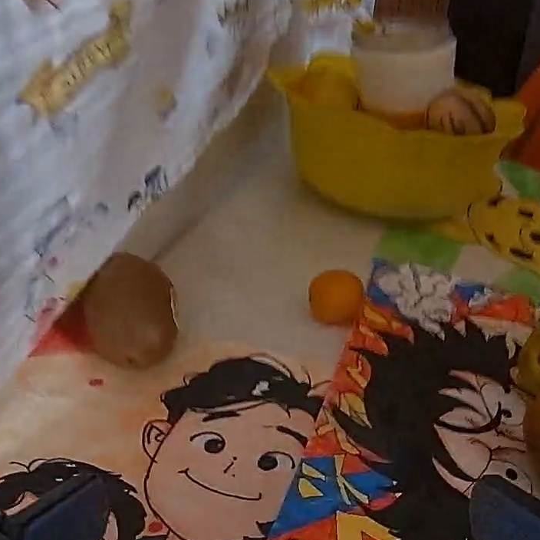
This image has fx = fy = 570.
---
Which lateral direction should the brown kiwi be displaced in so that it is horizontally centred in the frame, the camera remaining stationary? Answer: Right.
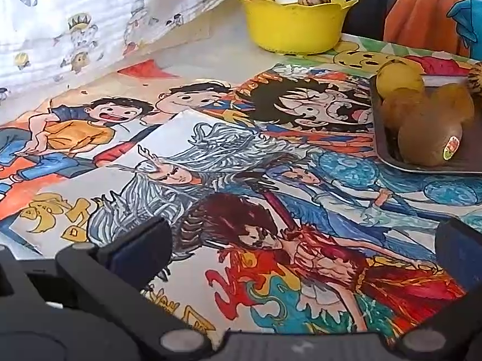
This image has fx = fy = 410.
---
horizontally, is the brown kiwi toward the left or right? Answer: Right.
